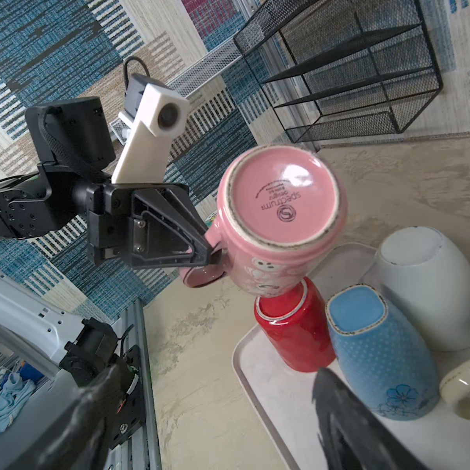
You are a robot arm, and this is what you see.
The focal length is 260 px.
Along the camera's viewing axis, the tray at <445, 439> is 22.2 centimetres out.
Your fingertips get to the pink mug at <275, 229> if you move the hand 3.7 centimetres right, 1.1 centimetres up and 9.6 centimetres forward.
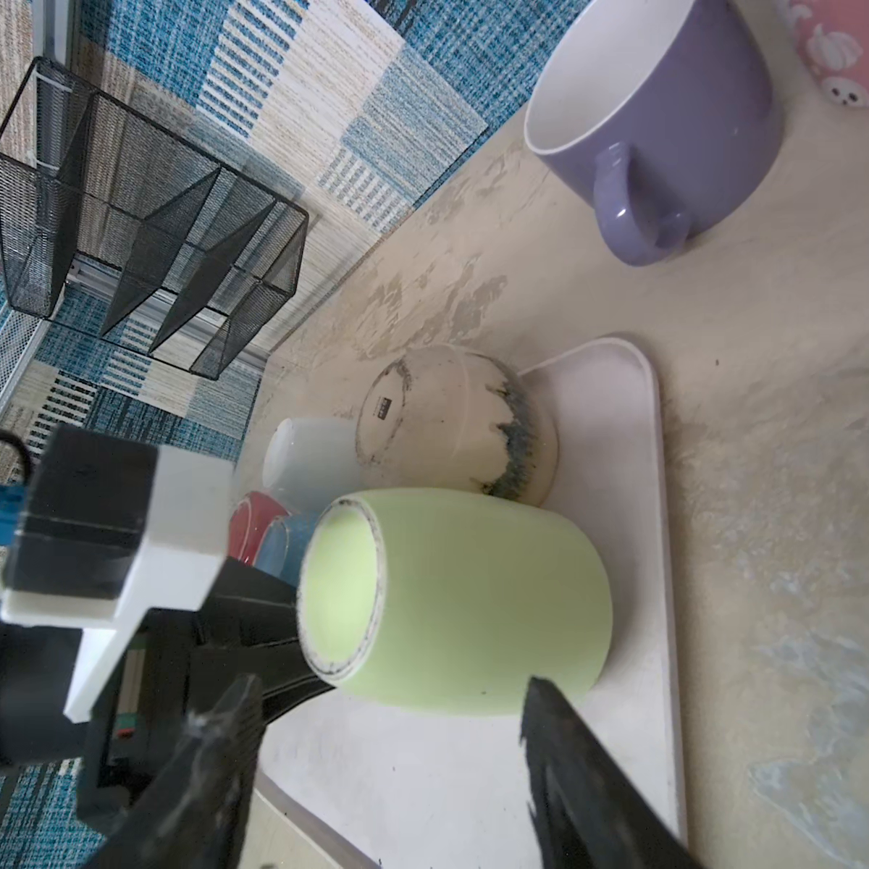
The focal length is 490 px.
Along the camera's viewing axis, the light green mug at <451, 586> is 16.7 centimetres out.
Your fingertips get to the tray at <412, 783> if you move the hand 1.0 centimetres right, 20.8 centimetres down and 10.5 centimetres forward.
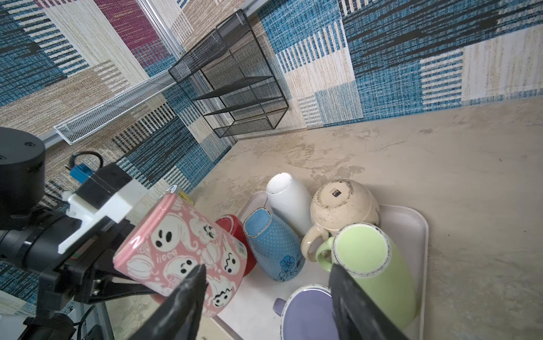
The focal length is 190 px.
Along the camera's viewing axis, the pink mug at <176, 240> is 18.4 centimetres out.
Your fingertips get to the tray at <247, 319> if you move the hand 3.5 centimetres left, 25.5 centimetres down and 11.2 centimetres forward.
